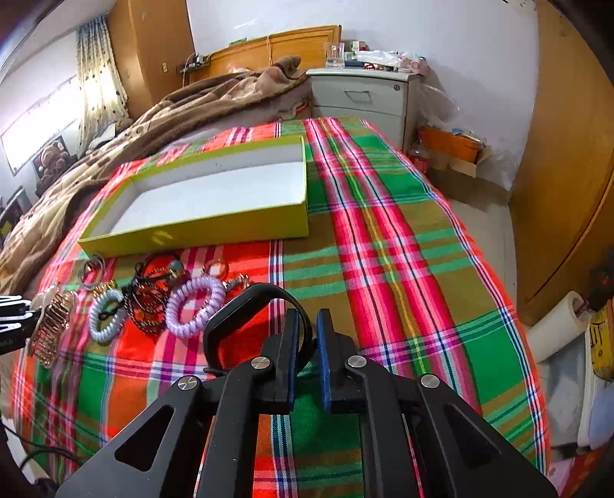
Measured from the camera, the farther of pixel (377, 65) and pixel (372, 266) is pixel (377, 65).
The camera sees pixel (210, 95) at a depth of 91.1cm.
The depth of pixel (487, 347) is 11.0cm.
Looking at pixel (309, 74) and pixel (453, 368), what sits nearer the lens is pixel (453, 368).
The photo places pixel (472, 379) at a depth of 9.9cm.
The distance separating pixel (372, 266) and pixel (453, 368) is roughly 9.1cm.
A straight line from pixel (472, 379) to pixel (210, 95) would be 133.1cm long.
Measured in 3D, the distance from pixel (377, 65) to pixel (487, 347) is 100.6cm.
